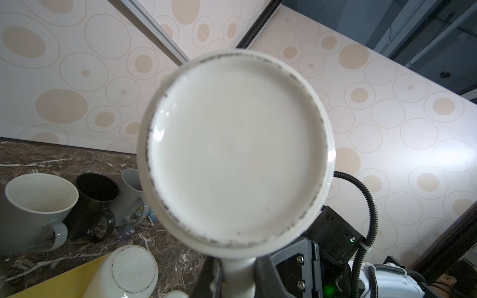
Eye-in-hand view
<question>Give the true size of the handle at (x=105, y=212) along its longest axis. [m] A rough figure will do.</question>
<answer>0.07 m</answer>
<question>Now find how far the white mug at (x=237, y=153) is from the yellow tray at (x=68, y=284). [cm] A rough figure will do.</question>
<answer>41 cm</answer>
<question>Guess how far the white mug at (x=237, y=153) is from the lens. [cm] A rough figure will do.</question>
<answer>6 cm</answer>
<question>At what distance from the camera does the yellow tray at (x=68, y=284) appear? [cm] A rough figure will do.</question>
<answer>28 cm</answer>
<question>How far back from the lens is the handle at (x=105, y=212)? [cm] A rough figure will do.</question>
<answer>34 cm</answer>
